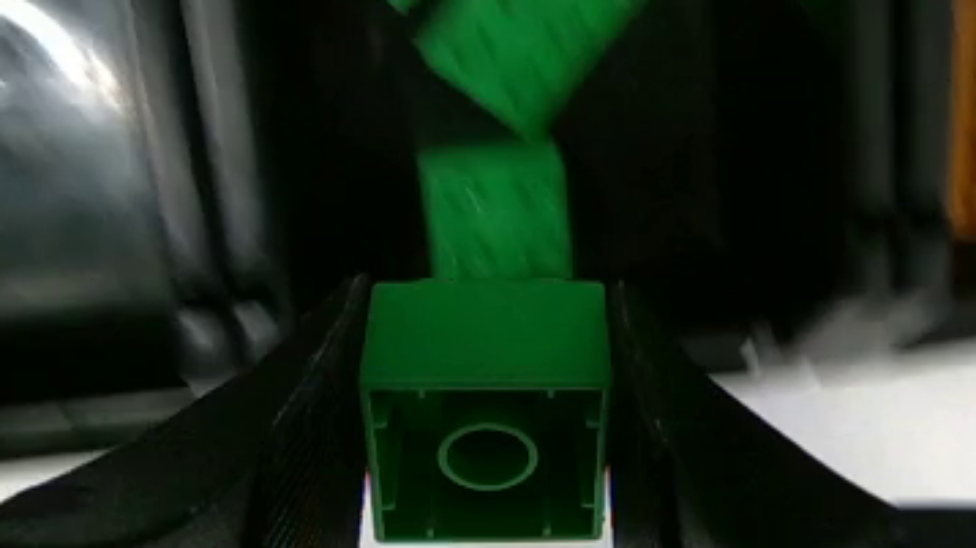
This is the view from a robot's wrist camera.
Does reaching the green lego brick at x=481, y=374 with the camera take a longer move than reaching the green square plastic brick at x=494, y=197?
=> no
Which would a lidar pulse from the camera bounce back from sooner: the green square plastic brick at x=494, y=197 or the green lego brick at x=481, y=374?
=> the green lego brick
